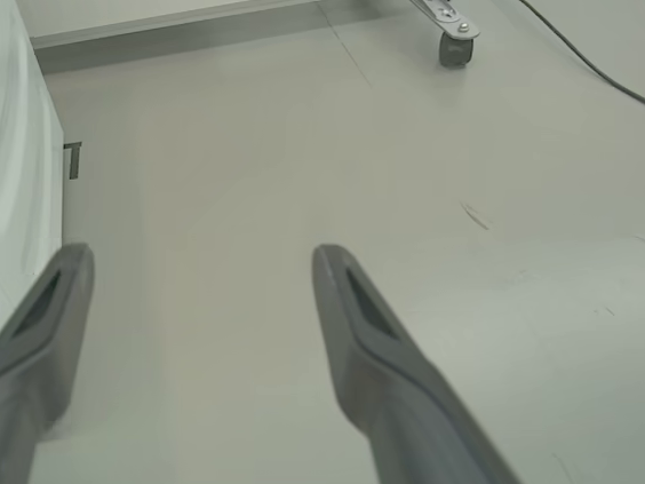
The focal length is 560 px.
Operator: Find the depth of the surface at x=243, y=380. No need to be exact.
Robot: Maybe 49 cm.
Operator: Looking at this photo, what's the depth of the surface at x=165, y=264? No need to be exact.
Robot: Looks like 59 cm.
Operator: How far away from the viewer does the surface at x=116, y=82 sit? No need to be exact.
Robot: Roughly 85 cm from the viewpoint.
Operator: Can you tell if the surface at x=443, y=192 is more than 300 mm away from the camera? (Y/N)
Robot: Y
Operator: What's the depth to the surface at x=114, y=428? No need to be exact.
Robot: About 45 cm.
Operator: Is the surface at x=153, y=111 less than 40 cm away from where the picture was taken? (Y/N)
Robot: N
